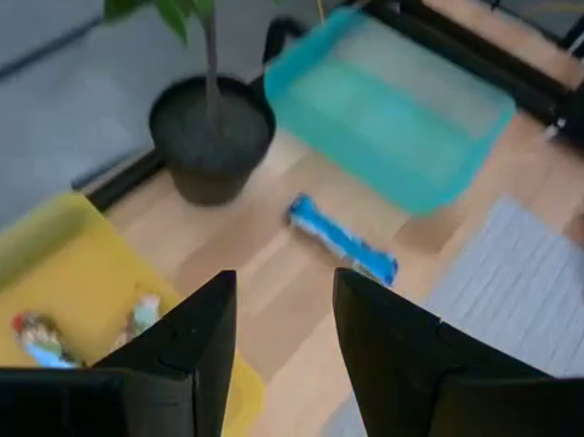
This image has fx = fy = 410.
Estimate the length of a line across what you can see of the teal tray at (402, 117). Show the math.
Actual size ≈ 26.9 cm
Opposite edges: (291, 46), (478, 167)
Size in pixels = √((478 - 291)² + (167 - 46)²) = 223 px
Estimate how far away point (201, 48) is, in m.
1.836
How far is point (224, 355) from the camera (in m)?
0.087
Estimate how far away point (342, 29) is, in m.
0.562
